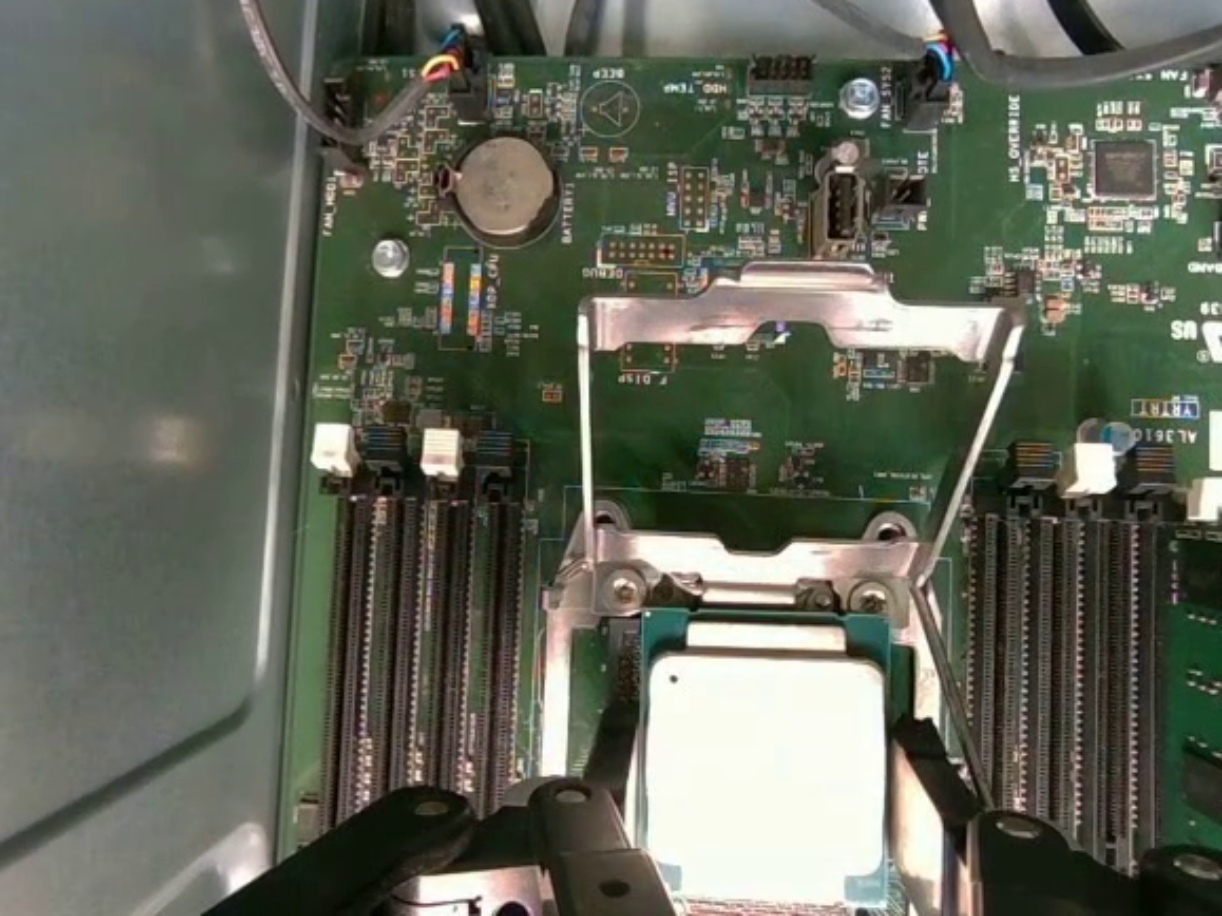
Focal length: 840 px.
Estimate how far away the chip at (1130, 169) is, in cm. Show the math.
Actual size ≈ 1.1 cm
Edges: (1094, 169), (1155, 169)
Size in pixels = 1155 − 1094 = 61 px
Distance from the camera = focal length × actual size / size in pixels = 840 × 1.1 / 61 = 15.1 cm
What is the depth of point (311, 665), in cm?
16.6
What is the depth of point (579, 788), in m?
0.114
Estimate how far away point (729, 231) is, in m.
0.167
